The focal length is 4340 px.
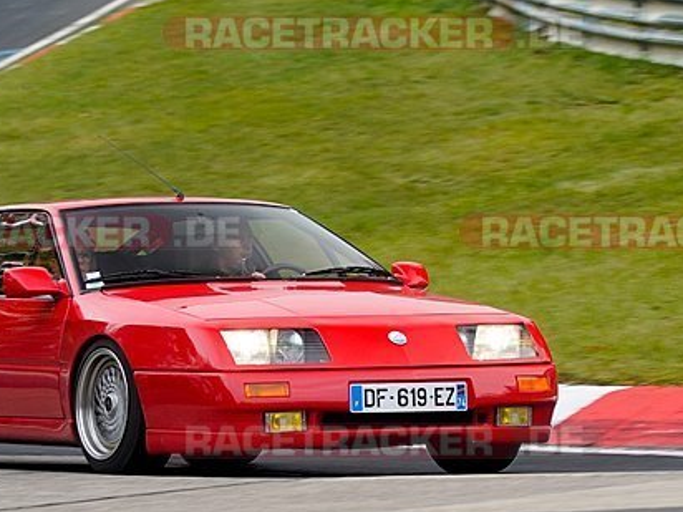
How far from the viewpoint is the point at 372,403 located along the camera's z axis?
1564 centimetres

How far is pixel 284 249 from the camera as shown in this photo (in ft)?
59.4

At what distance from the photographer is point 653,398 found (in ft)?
64.7

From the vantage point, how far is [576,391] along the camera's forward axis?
67.1ft

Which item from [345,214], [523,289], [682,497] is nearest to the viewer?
[682,497]

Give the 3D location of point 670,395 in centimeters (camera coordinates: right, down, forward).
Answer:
(150, 63, 1978)

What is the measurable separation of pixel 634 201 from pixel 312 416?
1297cm

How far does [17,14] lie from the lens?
4751cm

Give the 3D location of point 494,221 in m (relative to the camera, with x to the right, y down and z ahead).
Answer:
(1.01, -0.23, 28.53)

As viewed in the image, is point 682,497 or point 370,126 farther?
point 370,126

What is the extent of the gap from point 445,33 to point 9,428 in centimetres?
2377

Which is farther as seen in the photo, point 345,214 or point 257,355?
point 345,214

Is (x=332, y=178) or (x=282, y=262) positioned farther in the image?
(x=332, y=178)

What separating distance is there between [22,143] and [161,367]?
21054 millimetres

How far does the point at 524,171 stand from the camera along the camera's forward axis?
3107 centimetres

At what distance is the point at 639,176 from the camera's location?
29629 millimetres

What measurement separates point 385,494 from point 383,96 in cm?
2421

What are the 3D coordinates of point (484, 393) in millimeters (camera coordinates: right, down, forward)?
(529, 507, 16010)

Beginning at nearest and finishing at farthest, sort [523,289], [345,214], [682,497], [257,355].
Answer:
[682,497] → [257,355] → [523,289] → [345,214]

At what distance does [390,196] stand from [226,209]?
1296 centimetres

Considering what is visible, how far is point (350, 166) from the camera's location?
33.0 meters

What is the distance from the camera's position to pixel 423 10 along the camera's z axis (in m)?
42.7

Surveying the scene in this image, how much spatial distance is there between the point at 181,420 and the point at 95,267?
190 centimetres
